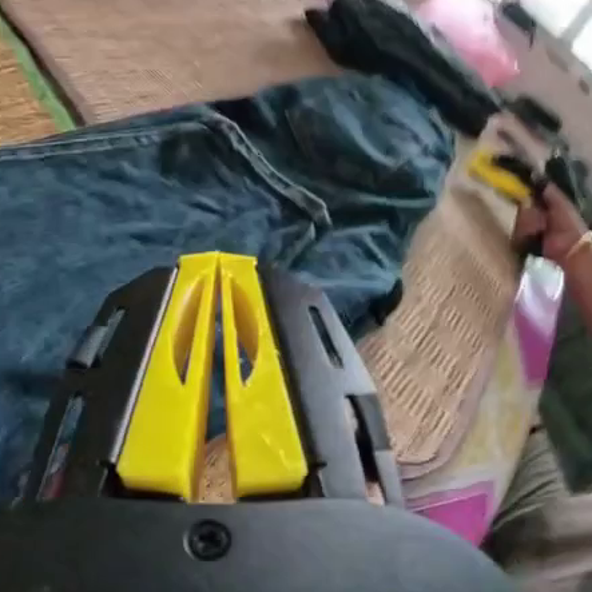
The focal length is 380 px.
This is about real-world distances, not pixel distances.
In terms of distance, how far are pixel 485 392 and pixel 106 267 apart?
22.73 inches

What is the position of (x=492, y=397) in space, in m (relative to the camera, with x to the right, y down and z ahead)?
(0.323, 0.168, 0.575)

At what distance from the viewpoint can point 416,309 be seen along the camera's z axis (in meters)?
0.58

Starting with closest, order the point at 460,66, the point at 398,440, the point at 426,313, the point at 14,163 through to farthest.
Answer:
1. the point at 14,163
2. the point at 398,440
3. the point at 426,313
4. the point at 460,66

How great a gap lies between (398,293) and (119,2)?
86.1 centimetres

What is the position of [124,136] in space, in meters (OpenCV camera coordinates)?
(-0.201, -0.190, 0.391)

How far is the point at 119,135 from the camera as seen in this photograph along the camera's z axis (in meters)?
0.39

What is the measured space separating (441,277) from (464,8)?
4.425 feet

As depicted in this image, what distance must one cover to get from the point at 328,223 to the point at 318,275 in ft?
0.27

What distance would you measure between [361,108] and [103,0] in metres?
0.64

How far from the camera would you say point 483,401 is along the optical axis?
1.844ft

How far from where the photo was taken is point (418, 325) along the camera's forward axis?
0.57 meters

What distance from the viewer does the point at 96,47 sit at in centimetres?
51.8

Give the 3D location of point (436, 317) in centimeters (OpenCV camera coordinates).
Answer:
(22.7, 3.7, 59.8)

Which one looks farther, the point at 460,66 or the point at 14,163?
the point at 460,66

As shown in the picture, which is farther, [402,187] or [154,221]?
[402,187]

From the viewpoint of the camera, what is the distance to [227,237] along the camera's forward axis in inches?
16.57

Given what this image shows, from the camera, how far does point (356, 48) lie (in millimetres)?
883

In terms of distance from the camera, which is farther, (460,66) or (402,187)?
(460,66)

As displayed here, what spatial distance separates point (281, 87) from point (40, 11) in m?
0.54

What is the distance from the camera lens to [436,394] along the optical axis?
521 millimetres

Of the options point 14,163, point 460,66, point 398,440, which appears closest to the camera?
point 14,163

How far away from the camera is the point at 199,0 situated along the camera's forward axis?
0.79 m
